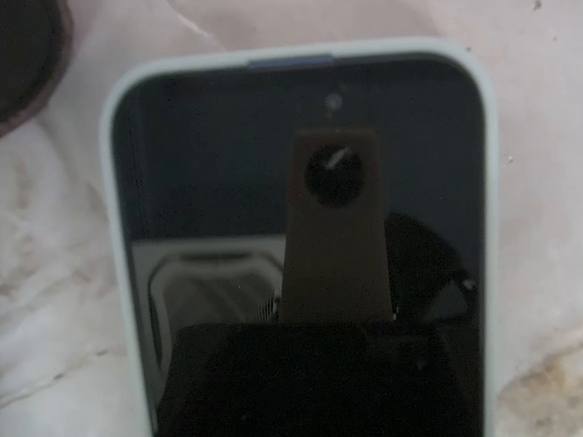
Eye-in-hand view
**Question:** Please report the distance between the lens and point (240,341).
A: 2 inches B: 3 inches C: 8 inches D: 5 inches
**Answer:** B

**Question:** Could you estimate how far point (542,189) is from the camera?
A: 13 inches B: 24 inches C: 7 inches D: 3 inches
**Answer:** D

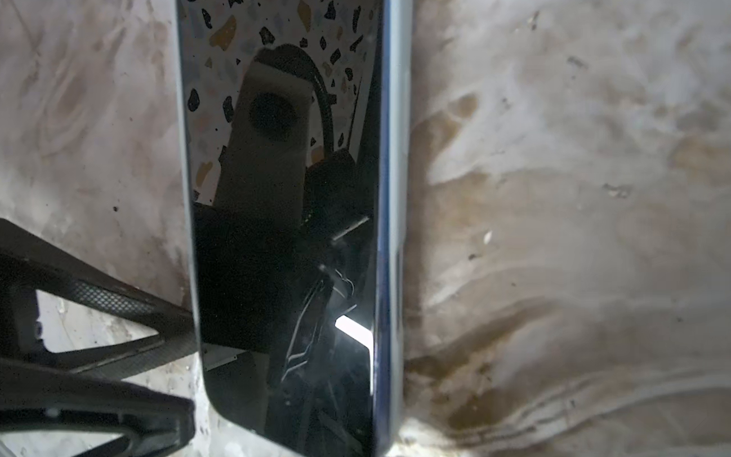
**Question:** Please report the distance between the lens and point (607,263).
A: 1 inch B: 3 inches C: 2 inches
**Answer:** B

**Question:** Could you estimate how far point (80,226) is from the camera?
A: 4 inches B: 2 inches C: 7 inches D: 1 inch
**Answer:** C

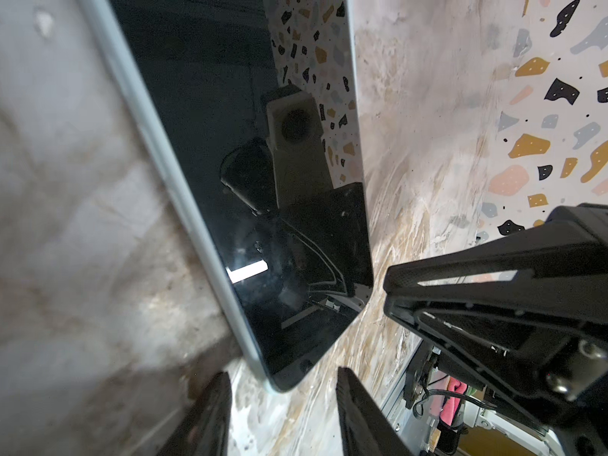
**Question:** Please report the distance between the lens and point (380,272).
A: 4 inches B: 16 inches C: 8 inches
**Answer:** C

**Question:** Could you estimate how far point (378,184) is from the camera?
A: 14 inches B: 6 inches C: 30 inches D: 65 inches
**Answer:** B

